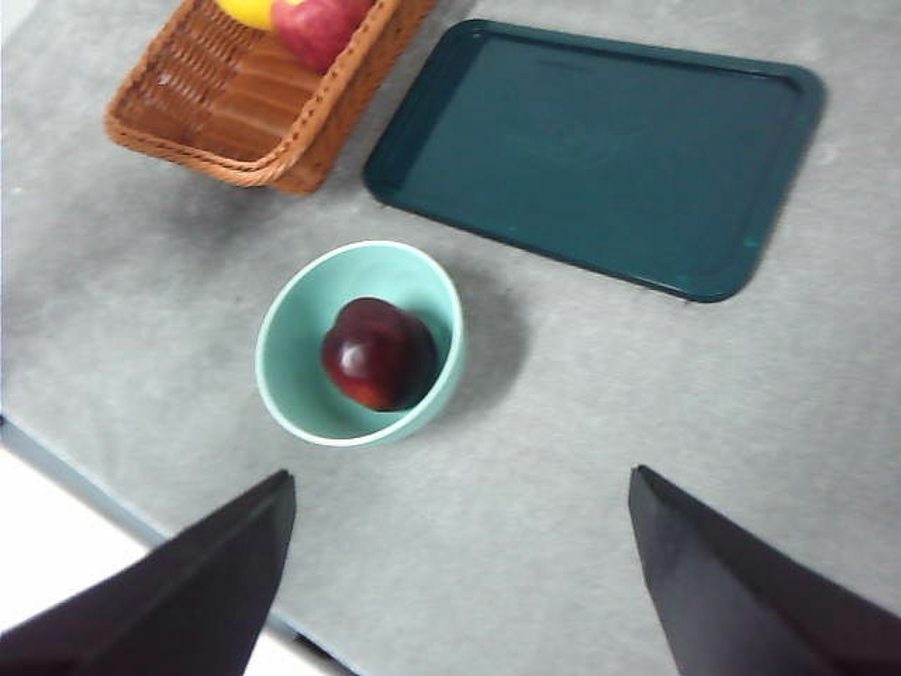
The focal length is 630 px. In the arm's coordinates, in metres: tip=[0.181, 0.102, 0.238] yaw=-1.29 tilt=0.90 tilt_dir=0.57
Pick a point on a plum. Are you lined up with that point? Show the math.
Plum: pixel (377, 354)
Going straight down, the gripper lands at: (616, 596)
Offset right in the picture: about -0.101 m
Offset up in the picture: about 0.112 m
Picture right, in the arm's axes = (cos(yaw), sin(yaw)) = (cos(-1.29), sin(-1.29)) = (0.277, -0.961)
Picture up, in the arm's axes = (-sin(yaw), cos(yaw)) = (0.961, 0.277)
Move = offset right * picture right + offset up * picture up = -0.101 * (0.277, -0.961) + 0.112 * (0.961, 0.277) = (0.080, 0.128) m
Goal = tip + move = (0.181, 0.102) + (0.080, 0.128) = (0.261, 0.230) m
Length of the move = sqrt(0.080^2 + 0.128^2) = 0.151 m
Lined up (within 0.02 m)? 0.151 >= 0.02, so no
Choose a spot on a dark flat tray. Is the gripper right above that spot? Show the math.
Dark flat tray: pixel (606, 148)
Going straight down, the gripper lands at: (616, 596)
Offset right in the picture: about 0.023 m
Offset up in the picture: about 0.263 m
Picture right, in the arm's axes = (cos(yaw), sin(yaw)) = (cos(-1.29), sin(-1.29)) = (0.277, -0.961)
Picture up, in the arm's axes = (-sin(yaw), cos(yaw)) = (0.961, 0.277)
Move = offset right * picture right + offset up * picture up = 0.023 * (0.277, -0.961) + 0.263 * (0.961, 0.277) = (0.259, 0.051) m
Goal = tip + move = (0.181, 0.102) + (0.259, 0.051) = (0.440, 0.153) m
Length of the move = sqrt(0.259^2 + 0.051^2) = 0.264 m
Lined up (within 0.02 m)? 0.264 >= 0.02, so no
